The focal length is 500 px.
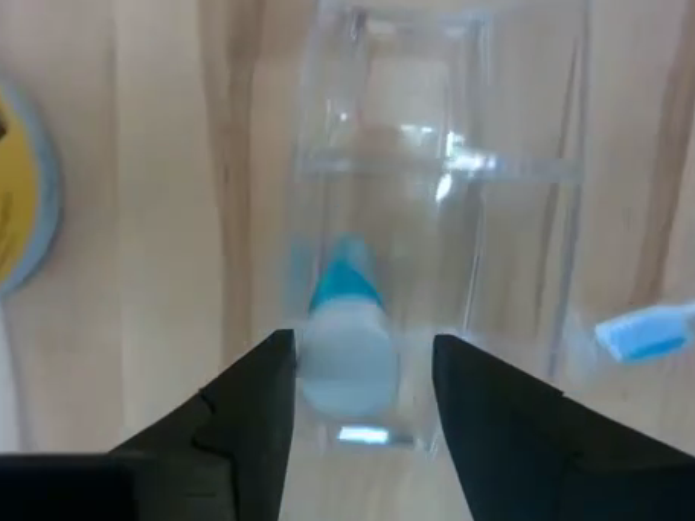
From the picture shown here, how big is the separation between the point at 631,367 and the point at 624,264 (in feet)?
0.148

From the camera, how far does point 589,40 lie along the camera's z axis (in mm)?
193

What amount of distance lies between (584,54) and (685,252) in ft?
0.292

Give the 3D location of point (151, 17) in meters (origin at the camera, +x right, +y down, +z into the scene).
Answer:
(-0.080, -0.099, 0.196)

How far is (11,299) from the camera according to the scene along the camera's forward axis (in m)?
0.218

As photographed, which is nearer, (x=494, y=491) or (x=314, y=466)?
(x=494, y=491)

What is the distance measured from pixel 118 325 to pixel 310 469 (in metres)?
0.111

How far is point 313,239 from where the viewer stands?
8.23 inches

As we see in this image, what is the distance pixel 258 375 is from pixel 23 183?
0.142 m

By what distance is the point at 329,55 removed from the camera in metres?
0.197

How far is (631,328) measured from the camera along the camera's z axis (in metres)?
0.200

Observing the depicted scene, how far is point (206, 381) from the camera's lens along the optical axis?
0.726 ft

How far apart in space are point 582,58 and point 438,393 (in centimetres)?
15.8

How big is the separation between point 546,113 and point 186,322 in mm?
174

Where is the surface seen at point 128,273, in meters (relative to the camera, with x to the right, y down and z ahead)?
(-0.098, 0.006, 0.214)

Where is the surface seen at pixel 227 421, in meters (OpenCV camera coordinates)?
(-0.016, 0.021, 0.064)

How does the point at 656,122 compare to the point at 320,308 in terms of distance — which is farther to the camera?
the point at 656,122

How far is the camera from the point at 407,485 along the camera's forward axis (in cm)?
22.6

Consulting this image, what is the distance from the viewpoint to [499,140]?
200mm

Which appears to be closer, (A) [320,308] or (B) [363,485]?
(A) [320,308]

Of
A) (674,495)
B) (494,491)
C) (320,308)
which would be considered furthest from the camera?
(320,308)

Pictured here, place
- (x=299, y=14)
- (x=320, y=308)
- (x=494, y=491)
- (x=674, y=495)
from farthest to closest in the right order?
(x=299, y=14), (x=320, y=308), (x=494, y=491), (x=674, y=495)

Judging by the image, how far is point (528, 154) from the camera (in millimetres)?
201
